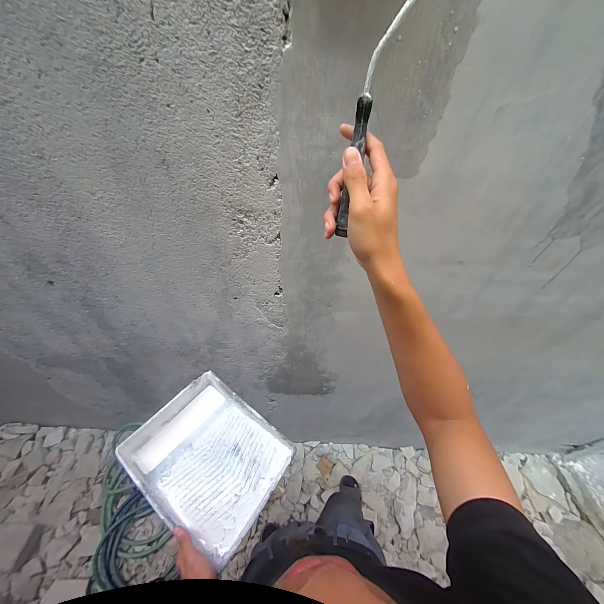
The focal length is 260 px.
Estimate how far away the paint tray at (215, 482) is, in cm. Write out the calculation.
Endpoints: (118, 444), (237, 549)
Real size ≈ 40.6 cm
Apparent size = √((237 − 118)² + (549 − 444)²) = 159 px
Distance from the camera = focal length × real size ÷ apparent size = 260 × 40.6 ÷ 159 = 66.4 cm
